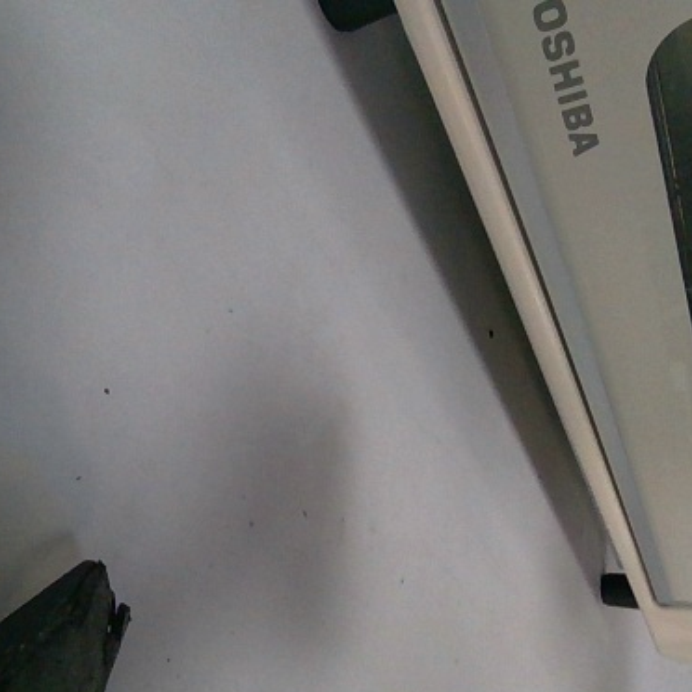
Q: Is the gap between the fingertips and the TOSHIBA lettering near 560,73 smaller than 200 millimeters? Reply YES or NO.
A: YES.
